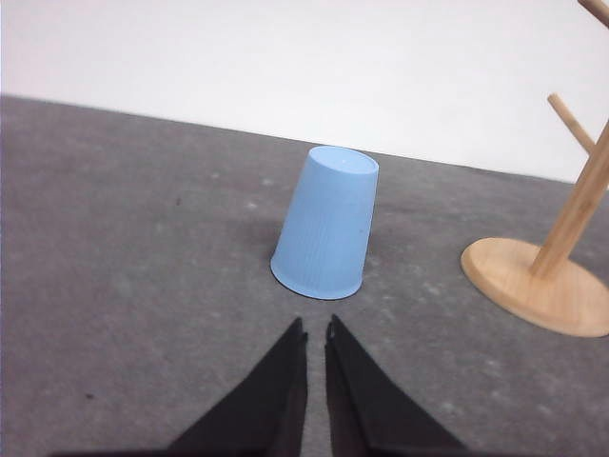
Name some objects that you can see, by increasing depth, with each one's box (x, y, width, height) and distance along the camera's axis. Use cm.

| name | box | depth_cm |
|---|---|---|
| blue plastic cup | [270, 146, 109, 153] | 33.8 |
| wooden mug rack | [462, 0, 147, 337] | 43.0 |

